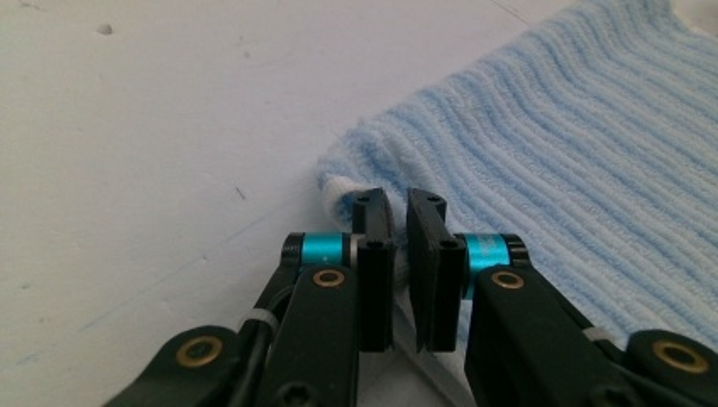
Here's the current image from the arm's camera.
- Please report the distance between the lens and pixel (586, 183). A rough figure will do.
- 146mm.
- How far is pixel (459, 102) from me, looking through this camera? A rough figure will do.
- 148mm.
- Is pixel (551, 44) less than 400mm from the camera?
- Yes.
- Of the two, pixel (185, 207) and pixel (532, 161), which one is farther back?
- Pixel (532, 161).
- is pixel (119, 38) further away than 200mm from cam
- No.
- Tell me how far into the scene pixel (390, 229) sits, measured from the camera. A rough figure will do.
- 85mm.
